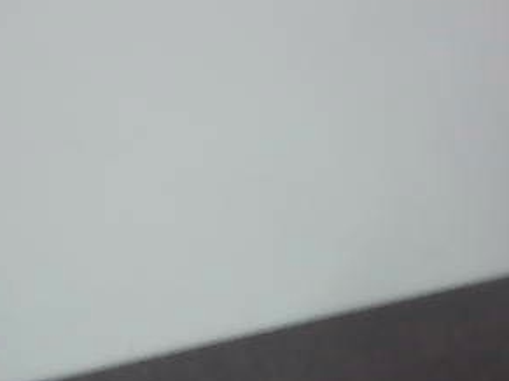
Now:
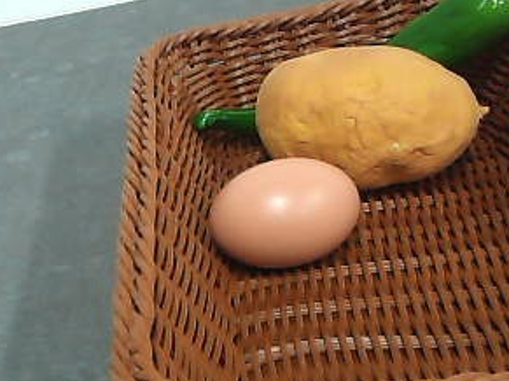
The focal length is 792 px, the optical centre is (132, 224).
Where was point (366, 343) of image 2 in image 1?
out of view
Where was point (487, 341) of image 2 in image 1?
out of view
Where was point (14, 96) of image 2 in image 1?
out of view
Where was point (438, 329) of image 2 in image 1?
out of view
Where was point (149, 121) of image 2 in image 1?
out of view
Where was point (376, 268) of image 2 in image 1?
out of view
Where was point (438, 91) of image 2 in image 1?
out of view
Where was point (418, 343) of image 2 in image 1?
out of view
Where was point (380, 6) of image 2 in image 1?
out of view
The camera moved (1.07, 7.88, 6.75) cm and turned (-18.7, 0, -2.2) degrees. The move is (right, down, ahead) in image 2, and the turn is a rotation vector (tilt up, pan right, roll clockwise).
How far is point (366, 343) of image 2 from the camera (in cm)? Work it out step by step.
Same point in image 1: out of view, so can't triangulate
Estimated depth ≈ 28.1 cm
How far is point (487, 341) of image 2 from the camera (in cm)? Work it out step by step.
Same point in image 1: out of view, so can't triangulate
Estimated depth ≈ 27.2 cm
